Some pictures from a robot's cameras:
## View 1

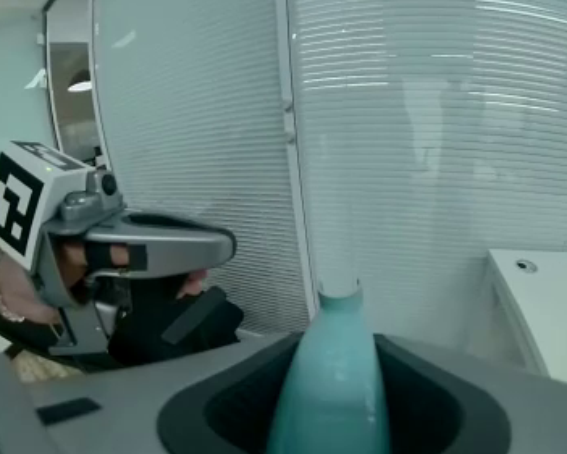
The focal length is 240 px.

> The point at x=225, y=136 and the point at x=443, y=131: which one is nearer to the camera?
point at x=443, y=131
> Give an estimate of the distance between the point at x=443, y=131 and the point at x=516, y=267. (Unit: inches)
17.2
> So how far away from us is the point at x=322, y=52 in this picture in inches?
23.7
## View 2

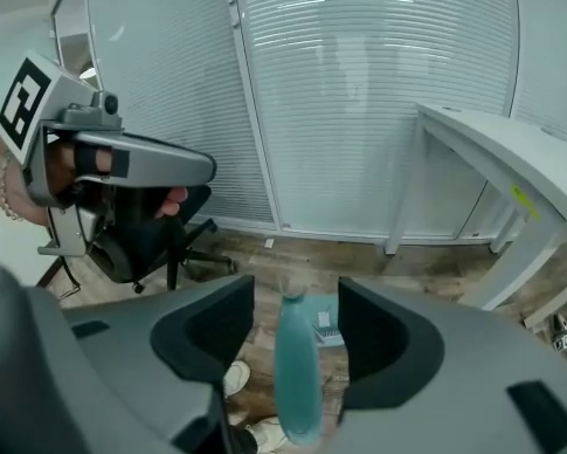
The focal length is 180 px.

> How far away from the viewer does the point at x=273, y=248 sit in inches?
42.0
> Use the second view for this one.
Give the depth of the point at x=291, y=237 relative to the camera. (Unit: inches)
43.2
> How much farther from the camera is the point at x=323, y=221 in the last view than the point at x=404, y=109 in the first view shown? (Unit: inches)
15.6
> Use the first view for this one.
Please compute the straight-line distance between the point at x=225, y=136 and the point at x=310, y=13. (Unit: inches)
19.4
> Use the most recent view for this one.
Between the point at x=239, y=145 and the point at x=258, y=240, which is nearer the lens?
point at x=239, y=145
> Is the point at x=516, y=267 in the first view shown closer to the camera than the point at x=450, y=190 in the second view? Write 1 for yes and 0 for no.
1
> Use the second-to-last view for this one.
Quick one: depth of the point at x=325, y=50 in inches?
23.5
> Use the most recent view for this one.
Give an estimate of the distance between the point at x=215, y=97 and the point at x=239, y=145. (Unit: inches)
9.6
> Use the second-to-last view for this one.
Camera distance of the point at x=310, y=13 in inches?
22.2
